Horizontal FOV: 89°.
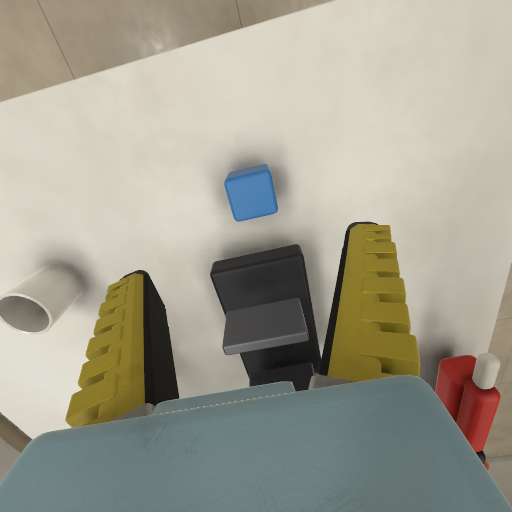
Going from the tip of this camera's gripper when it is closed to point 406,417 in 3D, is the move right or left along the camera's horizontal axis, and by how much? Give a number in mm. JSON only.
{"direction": "right", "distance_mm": 27}

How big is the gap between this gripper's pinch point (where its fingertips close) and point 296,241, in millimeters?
228

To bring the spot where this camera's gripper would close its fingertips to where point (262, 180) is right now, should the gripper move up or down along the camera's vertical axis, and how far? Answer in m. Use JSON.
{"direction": "up", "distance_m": 0.087}

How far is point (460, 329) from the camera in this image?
1.446ft

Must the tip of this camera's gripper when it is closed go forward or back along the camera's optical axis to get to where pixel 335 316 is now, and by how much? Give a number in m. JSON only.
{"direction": "back", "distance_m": 0.061}

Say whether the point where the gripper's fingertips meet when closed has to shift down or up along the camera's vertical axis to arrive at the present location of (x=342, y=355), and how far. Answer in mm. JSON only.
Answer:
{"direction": "down", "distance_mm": 17}

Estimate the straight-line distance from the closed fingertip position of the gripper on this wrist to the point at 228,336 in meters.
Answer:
0.15

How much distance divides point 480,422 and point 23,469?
556 millimetres

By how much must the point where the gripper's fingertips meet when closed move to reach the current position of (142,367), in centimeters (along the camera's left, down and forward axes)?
(3.1, 2.6, -6.1)

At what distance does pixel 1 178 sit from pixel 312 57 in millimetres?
384

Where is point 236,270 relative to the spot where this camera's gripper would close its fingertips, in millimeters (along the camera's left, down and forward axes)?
(20, 10, 179)

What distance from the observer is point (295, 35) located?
0.832ft

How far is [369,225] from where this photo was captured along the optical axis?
11.9 centimetres

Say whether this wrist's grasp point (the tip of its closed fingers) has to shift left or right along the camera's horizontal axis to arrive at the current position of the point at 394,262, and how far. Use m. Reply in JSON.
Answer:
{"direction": "right", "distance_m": 0.052}

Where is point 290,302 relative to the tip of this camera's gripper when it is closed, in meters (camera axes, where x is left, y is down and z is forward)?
(-0.042, 0.044, 0.148)

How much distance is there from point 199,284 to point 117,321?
29.3cm

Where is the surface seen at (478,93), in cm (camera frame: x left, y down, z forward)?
(-23.9, -17.5, 27.9)

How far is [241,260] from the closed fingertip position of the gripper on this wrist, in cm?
19.1

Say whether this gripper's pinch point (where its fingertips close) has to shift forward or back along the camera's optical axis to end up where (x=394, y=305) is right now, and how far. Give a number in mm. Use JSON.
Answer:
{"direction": "back", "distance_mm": 67}

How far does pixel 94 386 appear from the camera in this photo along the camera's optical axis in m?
0.07
